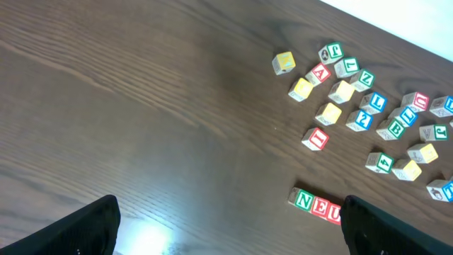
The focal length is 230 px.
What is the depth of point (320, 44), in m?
0.47
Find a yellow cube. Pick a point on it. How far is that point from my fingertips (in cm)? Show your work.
Where the fingertips would meet: at (225, 209), depth ≈ 9.5 cm
Yellow cube: at (329, 112), depth ≈ 42.5 cm
Forward = object depth − fingertip depth = 42.5 − 9.5 = 33.0 cm
Right of the fingertips ≈ 18.9 cm
Down from the fingertips ≈ -6.2 cm
Distance = √(forward² + right² + down²) = √(33.0² + 18.9² + (-6.2)²) = 38.5 cm
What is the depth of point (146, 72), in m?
0.42
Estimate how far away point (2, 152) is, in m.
0.38
